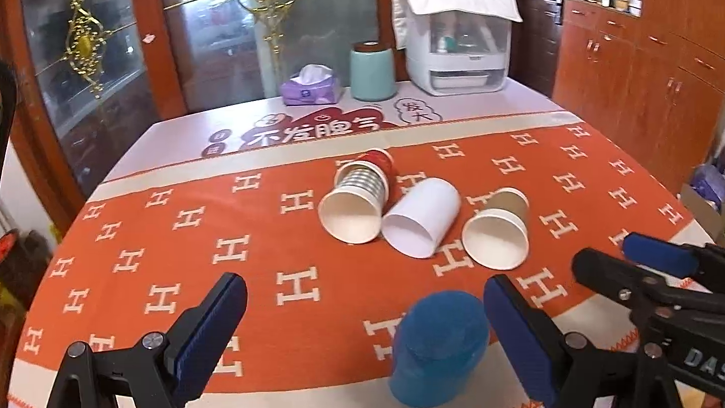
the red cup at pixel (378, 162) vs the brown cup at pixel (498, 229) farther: The red cup
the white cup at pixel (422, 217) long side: 9.9 cm
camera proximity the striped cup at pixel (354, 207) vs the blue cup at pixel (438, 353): The blue cup
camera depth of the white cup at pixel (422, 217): 31.6 cm
